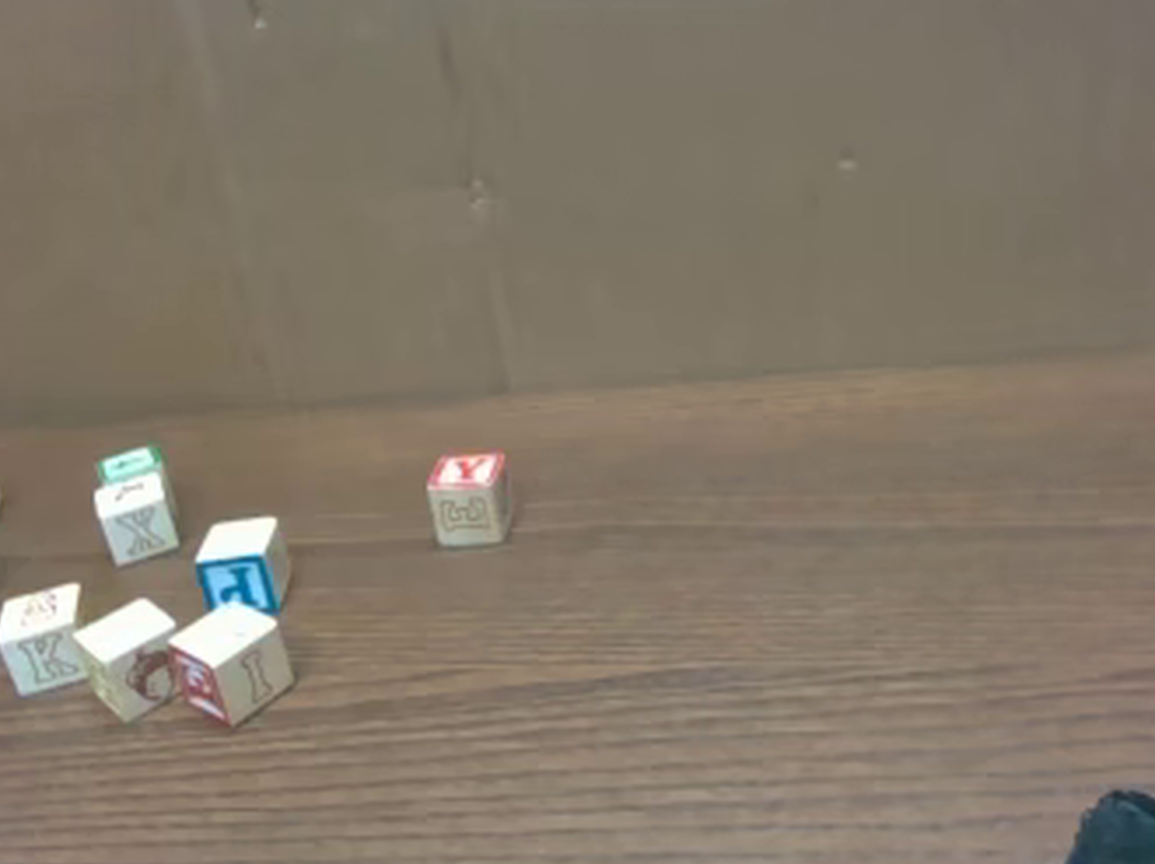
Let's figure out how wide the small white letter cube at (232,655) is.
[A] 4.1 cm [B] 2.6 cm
A
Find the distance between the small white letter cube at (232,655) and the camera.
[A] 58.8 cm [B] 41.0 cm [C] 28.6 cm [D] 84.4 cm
B
